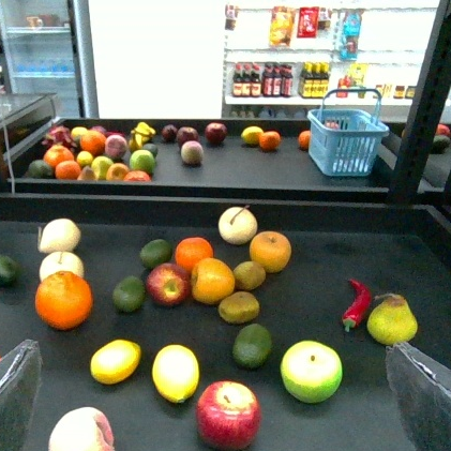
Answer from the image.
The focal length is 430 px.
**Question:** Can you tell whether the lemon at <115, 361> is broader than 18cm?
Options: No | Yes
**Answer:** No

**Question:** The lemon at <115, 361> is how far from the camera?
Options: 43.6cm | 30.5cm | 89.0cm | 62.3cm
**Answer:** 62.3cm

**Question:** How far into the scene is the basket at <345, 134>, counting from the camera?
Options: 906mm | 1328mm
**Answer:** 1328mm

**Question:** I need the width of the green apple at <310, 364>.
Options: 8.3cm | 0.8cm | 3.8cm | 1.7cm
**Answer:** 8.3cm

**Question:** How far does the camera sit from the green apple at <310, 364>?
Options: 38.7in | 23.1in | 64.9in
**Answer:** 23.1in

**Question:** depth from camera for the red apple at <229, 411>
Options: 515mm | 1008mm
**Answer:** 515mm

